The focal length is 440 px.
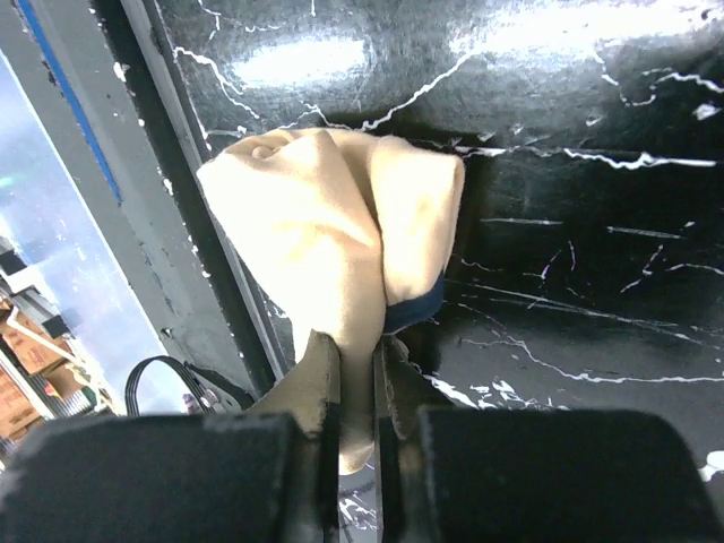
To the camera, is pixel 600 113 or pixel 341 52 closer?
pixel 600 113

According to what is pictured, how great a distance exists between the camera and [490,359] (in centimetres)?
13.5

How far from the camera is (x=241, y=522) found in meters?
0.037

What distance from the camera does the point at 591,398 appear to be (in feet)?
0.388

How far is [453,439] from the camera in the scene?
0.121 ft

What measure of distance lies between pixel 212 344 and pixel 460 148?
0.739 ft

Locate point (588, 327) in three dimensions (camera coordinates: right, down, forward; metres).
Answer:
(0.054, 0.012, 0.107)

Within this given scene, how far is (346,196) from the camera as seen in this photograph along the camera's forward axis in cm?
10.4

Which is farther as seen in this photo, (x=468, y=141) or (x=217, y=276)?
(x=217, y=276)

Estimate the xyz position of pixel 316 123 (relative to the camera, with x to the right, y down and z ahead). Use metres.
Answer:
(-0.015, -0.045, 0.129)

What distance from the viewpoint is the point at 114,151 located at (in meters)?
0.221

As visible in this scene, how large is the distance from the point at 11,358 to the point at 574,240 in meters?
3.845

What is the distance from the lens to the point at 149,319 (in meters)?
0.330

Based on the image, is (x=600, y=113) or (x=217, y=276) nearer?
(x=600, y=113)

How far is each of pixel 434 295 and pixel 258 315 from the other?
16.6cm

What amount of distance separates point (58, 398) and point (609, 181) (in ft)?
13.075

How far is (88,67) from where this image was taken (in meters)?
0.194

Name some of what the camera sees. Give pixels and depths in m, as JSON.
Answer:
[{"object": "underwear", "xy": [328, 215], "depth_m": 0.104}]
